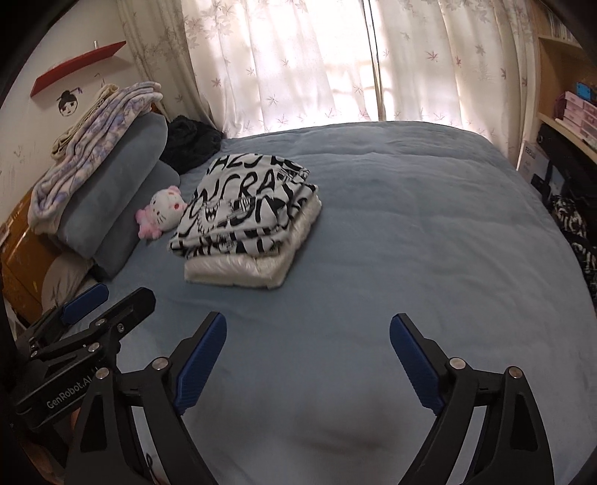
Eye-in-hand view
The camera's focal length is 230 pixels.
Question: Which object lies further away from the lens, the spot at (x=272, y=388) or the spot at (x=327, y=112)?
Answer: spot at (x=327, y=112)

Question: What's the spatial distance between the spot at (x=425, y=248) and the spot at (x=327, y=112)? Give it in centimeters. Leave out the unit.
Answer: 106

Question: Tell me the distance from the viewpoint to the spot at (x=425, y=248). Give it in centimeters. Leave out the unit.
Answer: 54

